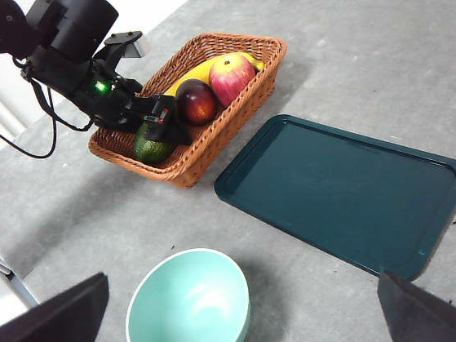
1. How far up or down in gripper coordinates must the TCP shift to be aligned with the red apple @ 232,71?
4.6 centimeters up
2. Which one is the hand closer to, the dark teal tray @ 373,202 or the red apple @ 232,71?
dark teal tray
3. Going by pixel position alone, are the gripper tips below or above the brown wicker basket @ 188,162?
Below
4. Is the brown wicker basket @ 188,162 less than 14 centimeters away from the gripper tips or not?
No
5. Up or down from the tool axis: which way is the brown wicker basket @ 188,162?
Down
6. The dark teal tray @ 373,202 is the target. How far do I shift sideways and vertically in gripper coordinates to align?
14.4 centimeters right, 8.3 centimeters down
